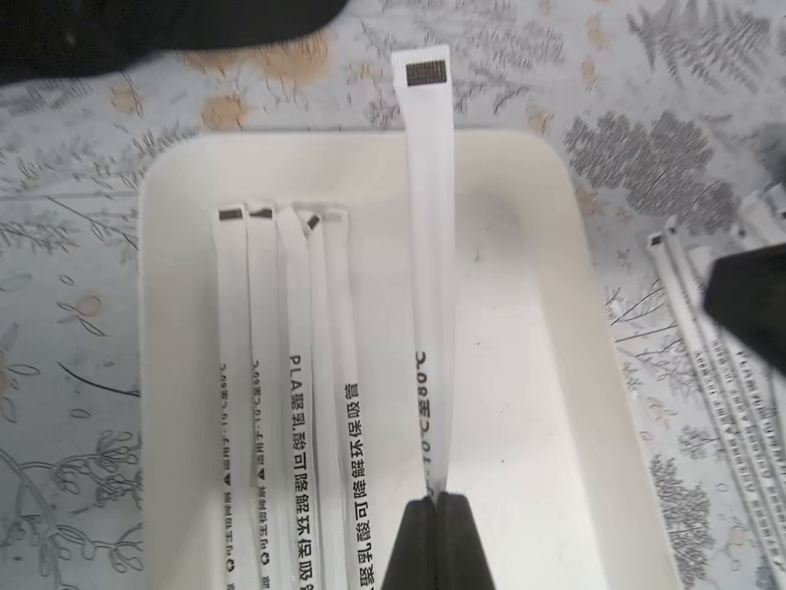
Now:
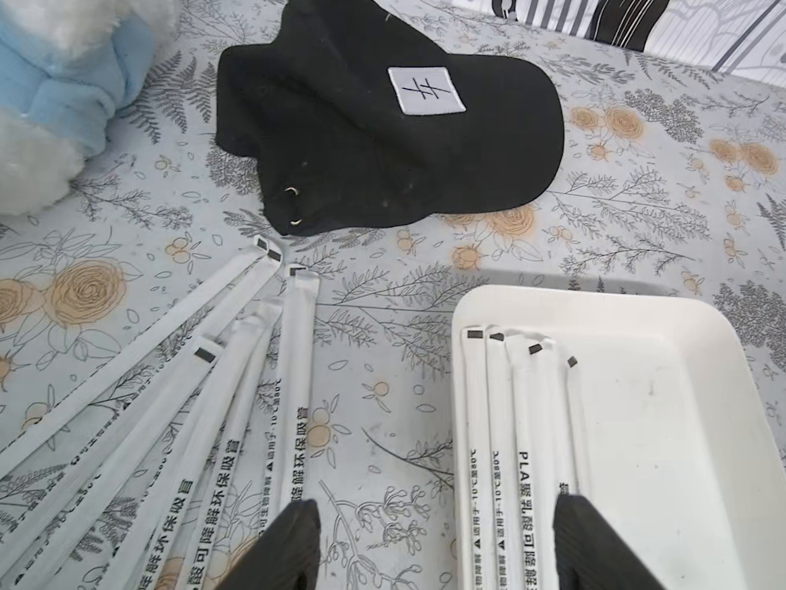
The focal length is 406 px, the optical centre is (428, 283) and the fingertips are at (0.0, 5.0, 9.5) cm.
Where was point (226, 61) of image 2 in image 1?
out of view
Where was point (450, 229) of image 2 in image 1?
[198, 75]
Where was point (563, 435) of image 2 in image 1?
[349, 326]
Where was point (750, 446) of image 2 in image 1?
[581, 300]
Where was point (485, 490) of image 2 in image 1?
[241, 412]
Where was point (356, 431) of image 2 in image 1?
[49, 368]
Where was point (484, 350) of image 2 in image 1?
[243, 234]
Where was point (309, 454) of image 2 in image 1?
out of view
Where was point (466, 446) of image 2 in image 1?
[215, 361]
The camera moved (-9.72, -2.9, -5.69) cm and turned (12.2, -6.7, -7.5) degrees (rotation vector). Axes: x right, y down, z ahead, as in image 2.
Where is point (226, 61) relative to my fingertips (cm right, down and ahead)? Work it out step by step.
In image 1: out of view, so can't triangulate
Depth ≈ 23.1 cm
Right of the camera ≈ -11.5 cm
Down from the camera ≈ -11.9 cm
From the fingertips = (right, down, depth) - fingertips = (-11.5, -11.9, 23.1) - (0.0, 5.0, 9.5) = (-11.5, -16.9, 13.6) cm
Between the fingers? no
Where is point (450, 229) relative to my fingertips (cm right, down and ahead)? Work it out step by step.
In image 1: (198, 75)
Lens distortion: small
Without the rotation = (198, 75) rotated by (-12.2, 6.7, 7.5) degrees = (292, 161)
Disparity in x = 292 - 450 = -158 px
Pixels from centre = 292 - 428 = -136 px
Depth = (focal length × move right - pixels from centre × move ahead) / disparity = (406 × (-9.72) - (-136) × (-5.69)) / (-158) = (-3946.32 - 773.84) / (-158) = -4720.16 / (-158) = 29.9 cm
Right of the camera ≈ 1.6 cm
Down from the camera ≈ -3.8 cm
From the fingertips = (right, down, depth) - fingertips = (1.6, -3.8, 29.9) - (0.0, 5.0, 9.5) = (1.6, -8.8, 20.4) cm
Between the fingers? no
